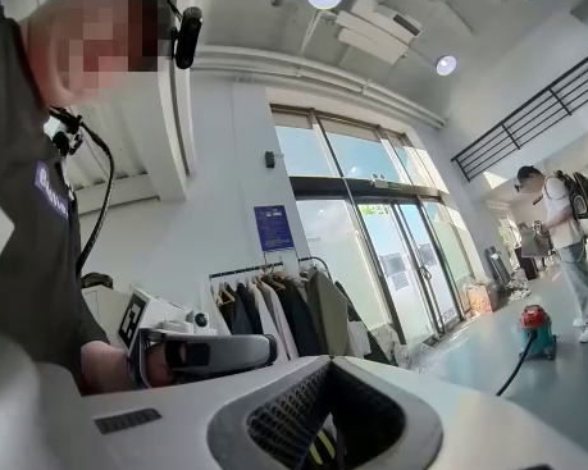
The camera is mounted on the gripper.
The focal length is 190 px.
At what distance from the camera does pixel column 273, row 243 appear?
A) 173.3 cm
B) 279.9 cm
A
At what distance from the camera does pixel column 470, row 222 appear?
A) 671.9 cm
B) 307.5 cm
B
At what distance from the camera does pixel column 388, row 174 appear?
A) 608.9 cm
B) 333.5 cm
B
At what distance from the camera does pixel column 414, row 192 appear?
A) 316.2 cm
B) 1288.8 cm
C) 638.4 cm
A
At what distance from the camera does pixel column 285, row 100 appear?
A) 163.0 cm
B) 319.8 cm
B
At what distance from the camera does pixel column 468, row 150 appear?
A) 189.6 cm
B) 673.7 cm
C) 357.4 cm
C
